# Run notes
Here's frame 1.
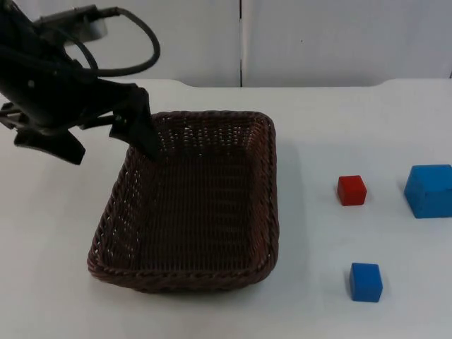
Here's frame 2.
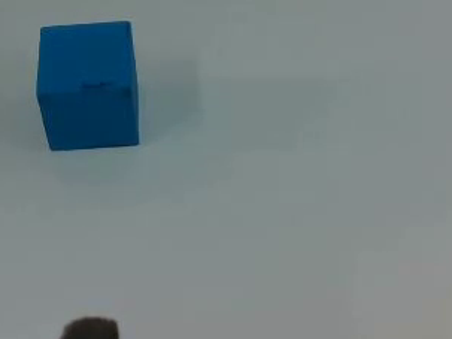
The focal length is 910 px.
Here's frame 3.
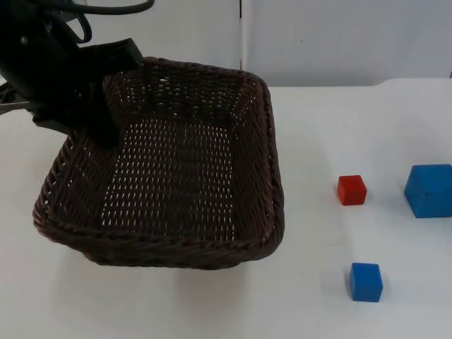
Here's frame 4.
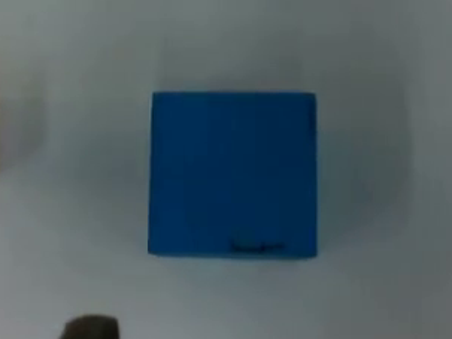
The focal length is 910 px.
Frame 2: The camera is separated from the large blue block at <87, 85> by 458 millimeters.
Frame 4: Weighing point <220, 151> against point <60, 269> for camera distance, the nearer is point <220, 151>.
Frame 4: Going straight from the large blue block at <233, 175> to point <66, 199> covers 77 millimeters.
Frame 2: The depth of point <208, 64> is 536 millimeters.
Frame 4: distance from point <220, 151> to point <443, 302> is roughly 99 millimeters
